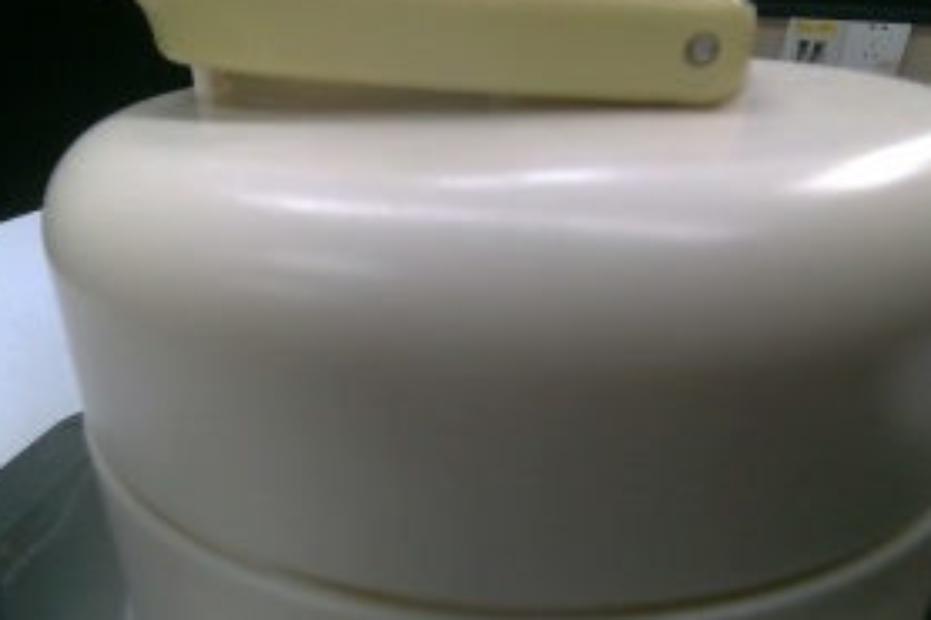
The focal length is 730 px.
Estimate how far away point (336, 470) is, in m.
0.05
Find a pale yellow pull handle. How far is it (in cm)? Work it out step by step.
Pixel: (581, 38)
Edges: (159, 41), (751, 41)
Size in the image = 751 - 159 = 592 px
Real size ≈ 4.5 cm
Distance from the camera = focal length · real size / size in the image = 730 · 4.5 / 592 = 5.5 cm
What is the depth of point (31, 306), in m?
0.33
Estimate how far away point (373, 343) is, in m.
0.05
